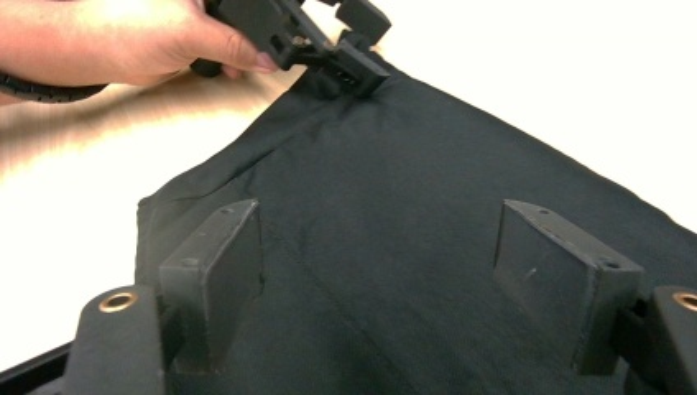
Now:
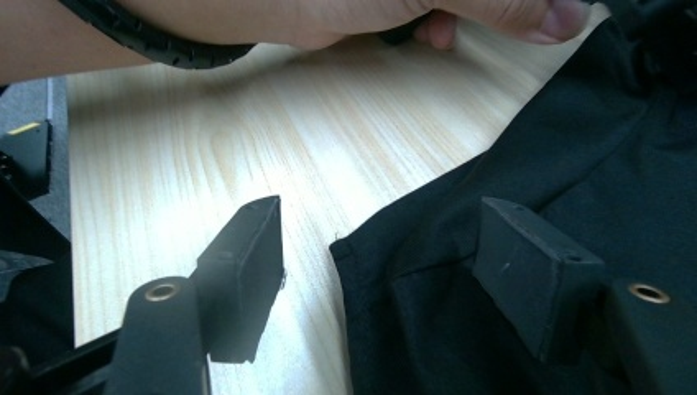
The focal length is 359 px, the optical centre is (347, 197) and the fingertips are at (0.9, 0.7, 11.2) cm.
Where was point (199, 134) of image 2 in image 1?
[70, 147]
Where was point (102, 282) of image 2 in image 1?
out of view
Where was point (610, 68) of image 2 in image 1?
[314, 85]
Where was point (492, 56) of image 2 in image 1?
[269, 81]
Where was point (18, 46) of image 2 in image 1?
out of view
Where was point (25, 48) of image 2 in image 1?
out of view
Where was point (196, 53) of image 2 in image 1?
[55, 93]
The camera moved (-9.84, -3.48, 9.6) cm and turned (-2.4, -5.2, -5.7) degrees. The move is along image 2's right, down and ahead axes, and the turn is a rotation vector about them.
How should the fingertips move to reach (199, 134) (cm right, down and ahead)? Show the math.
Same point in image 1: (70, 147)
Lens distortion: small
Without the rotation = (70, 147) rotated by (2.4, 5.2, 5.7) degrees = (123, 111)
Shift in x = 123 - 199 = -76 px
Pixels from centre = 123 - 347 = -224 px
Depth = (focal length * move right - pixels from centre * move ahead) / shift = (359 * (-9.84) - (-224) * 9.6) / (-76) = (-3532.56 - (-2150.4)) / (-76) = -1382.16 / (-76) = 18.2 cm
Right of the camera = (x - centre x) * depth / focal length = (199 - 347) * 18.2 / 359 = -7.5 cm
Down from the camera = (y - centre y) * depth / focal length = (134 - 197) * 18.2 / 359 = -3.2 cm
From the fingertips = (right, down, depth) - fingertips = (-7.5, -3.2, 18.2) - (0.9, 0.7, 11.2) = (-8.4, -3.9, 7.0) cm
Between the fingers? no
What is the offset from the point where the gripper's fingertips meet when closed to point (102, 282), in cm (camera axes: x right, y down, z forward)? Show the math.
Same point in image 1: out of view, so can't triangulate
Depth: about 13.5 cm
Right of the camera = (x - centre x) * depth / focal length = (102 - 347) * 13.5 / 359 = -9.2 cm
Down from the camera = (y - centre y) * depth / focal length = (282 - 197) * 13.5 / 359 = 3.2 cm
From the fingertips = (right, down, depth) - fingertips = (-9.2, 3.2, 13.5) - (0.9, 0.7, 11.2) = (-10.1, 2.5, 2.3) cm
Between the fingers? no
